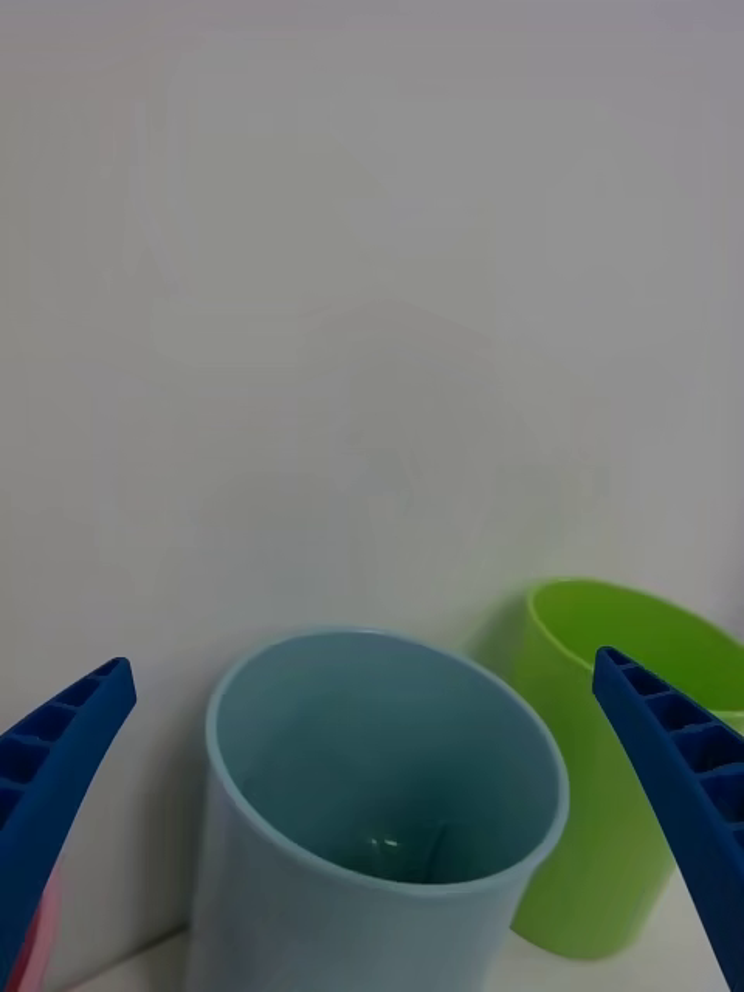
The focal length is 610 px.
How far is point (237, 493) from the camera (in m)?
0.293
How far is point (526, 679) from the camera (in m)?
0.417
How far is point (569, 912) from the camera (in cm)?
41.6
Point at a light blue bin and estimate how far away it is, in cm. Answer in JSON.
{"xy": [380, 806], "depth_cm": 38.4}
